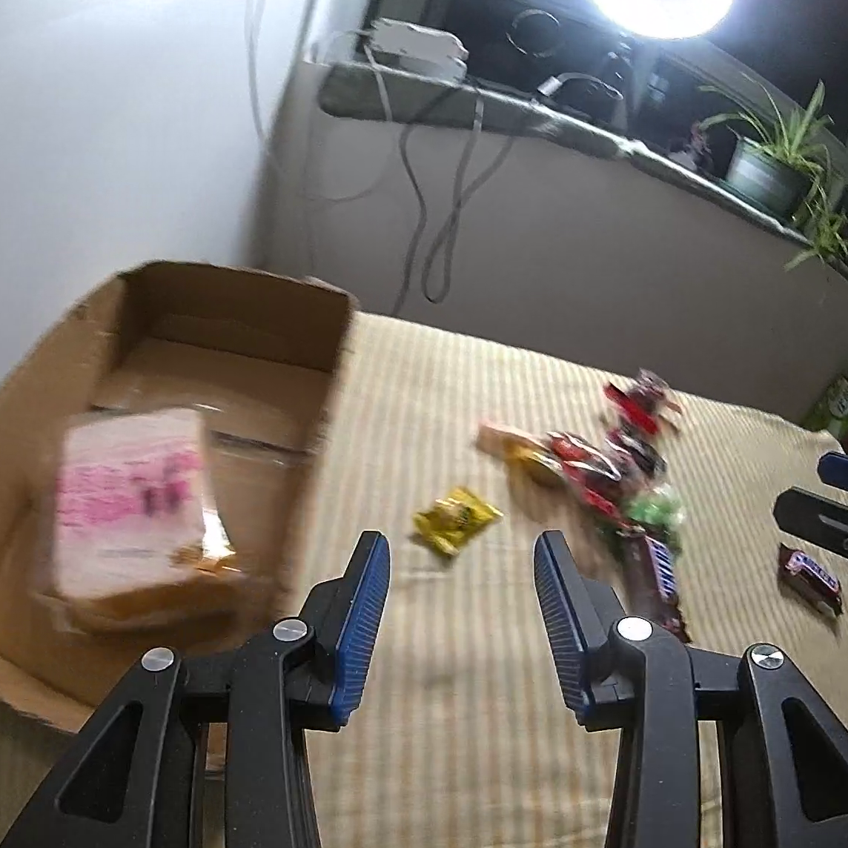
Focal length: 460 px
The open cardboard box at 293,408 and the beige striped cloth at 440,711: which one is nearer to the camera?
Pretty sure it's the beige striped cloth.
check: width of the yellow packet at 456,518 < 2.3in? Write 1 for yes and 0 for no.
1
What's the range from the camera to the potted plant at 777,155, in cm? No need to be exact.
Estimated at 53cm.
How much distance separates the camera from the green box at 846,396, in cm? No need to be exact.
I'd say 75cm.
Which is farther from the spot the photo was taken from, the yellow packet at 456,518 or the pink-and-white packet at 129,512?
Probably the yellow packet.
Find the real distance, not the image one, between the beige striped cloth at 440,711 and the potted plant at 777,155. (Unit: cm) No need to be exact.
Somewhere around 86cm.
